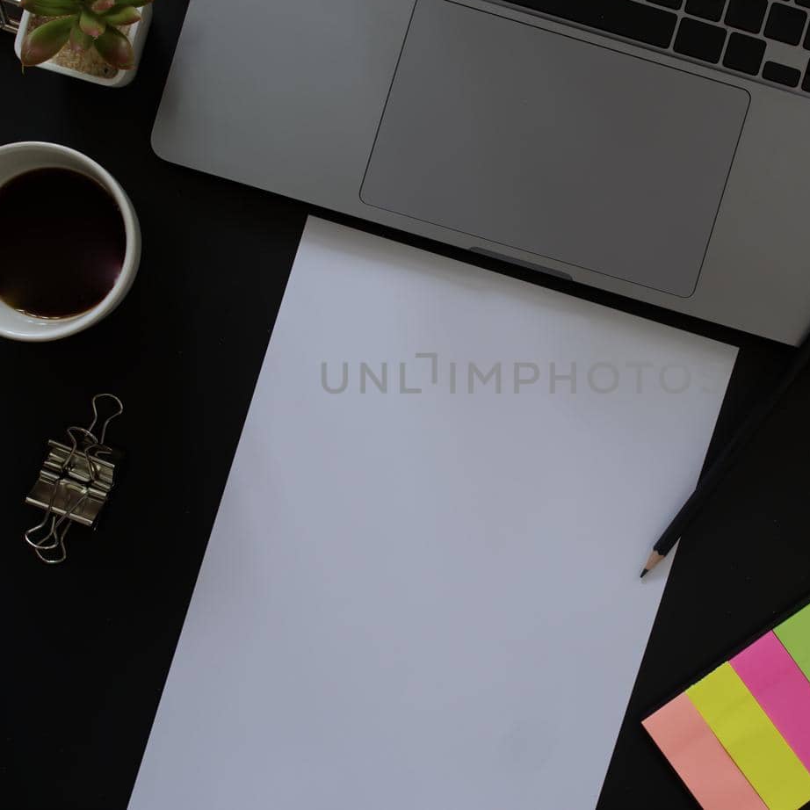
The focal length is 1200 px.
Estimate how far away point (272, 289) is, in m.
0.570
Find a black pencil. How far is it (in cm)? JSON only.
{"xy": [765, 407], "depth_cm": 55.6}
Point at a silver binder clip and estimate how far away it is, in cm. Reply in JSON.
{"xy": [74, 482], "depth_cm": 56.0}
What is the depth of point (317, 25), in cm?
54.3
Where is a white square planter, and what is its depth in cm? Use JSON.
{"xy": [100, 81], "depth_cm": 55.2}
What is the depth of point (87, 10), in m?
0.513
